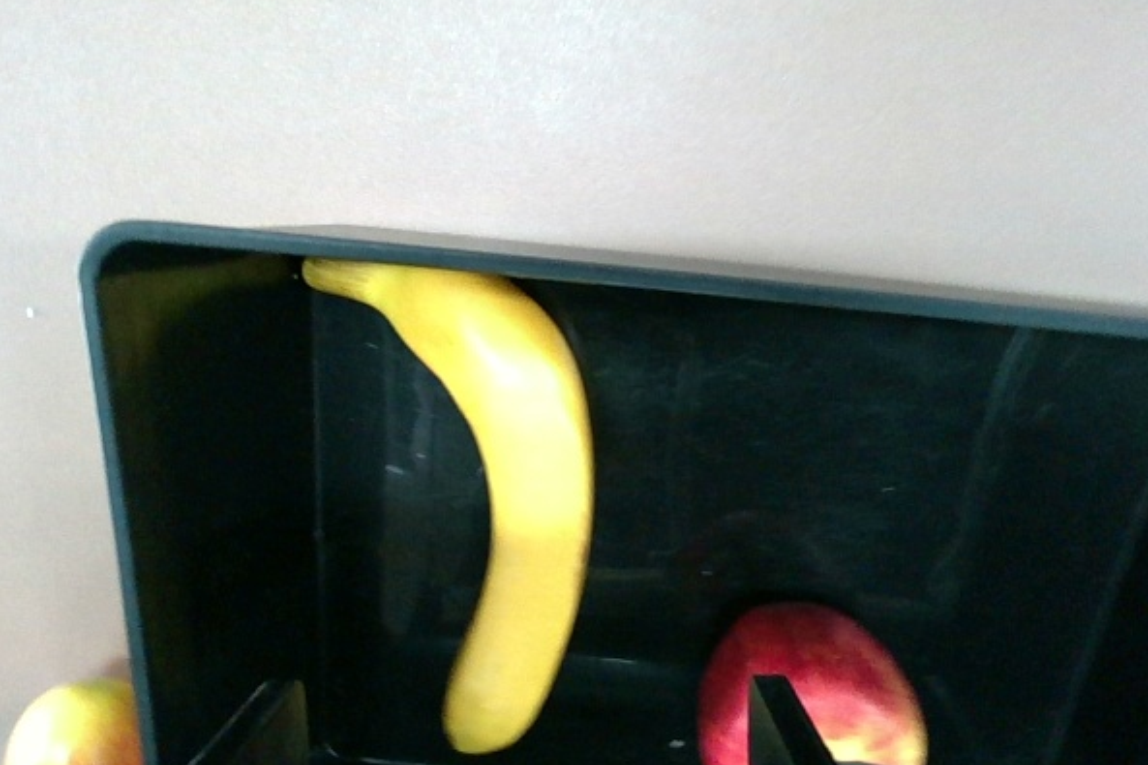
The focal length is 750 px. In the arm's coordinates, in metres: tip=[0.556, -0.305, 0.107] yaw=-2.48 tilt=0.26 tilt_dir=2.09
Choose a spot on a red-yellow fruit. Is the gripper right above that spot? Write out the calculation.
Red-yellow fruit: pixel (68, 760)
Going straight down, the gripper lands at: (554, 526)
Gap right in the image ≈ -0.181 m
Gap up in the image ≈ -0.095 m
Image right, in the arm's axes = (cos(yaw), sin(yaw)) = (cos(-2.48), sin(-2.48)) = (-0.789, -0.614)
Image up, in the arm's axes = (-sin(yaw), cos(yaw)) = (0.614, -0.789)
Move = gap right · image right + gap up · image up = -0.181 · (-0.789, -0.614) + (-0.095) · (0.614, -0.789) = (0.084, 0.186) m
Goal = tip + move = (0.556, -0.305) + (0.084, 0.186) = (0.640, -0.119) m
Distance to move = √(0.084² + 0.186²) = 0.204 m
Lined up (within 0.02 m)? 0.204 ≥ 0.02, so no
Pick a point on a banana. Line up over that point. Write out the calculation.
Banana: pixel (523, 492)
Going straight down, the gripper lands at: (554, 526)
Gap right in the image ≈ -0.009 m
Gap up in the image ≈ 0.012 m
Image right, in the arm's axes = (cos(yaw), sin(yaw)) = (cos(-2.48), sin(-2.48)) = (-0.789, -0.614)
Image up, in the arm's axes = (-sin(yaw), cos(yaw)) = (0.614, -0.789)
Move = gap right · image right + gap up · image up = -0.009 · (-0.789, -0.614) + 0.012 · (0.614, -0.789) = (0.014, -0.004) m
Goal = tip + move = (0.556, -0.305) + (0.014, -0.004) = (0.570, -0.309) m
Distance to move = √(0.014² + (-0.004)²) = 0.015 m
Lined up before moving (within 0.02 m)? 0.015 < 0.02, so yes
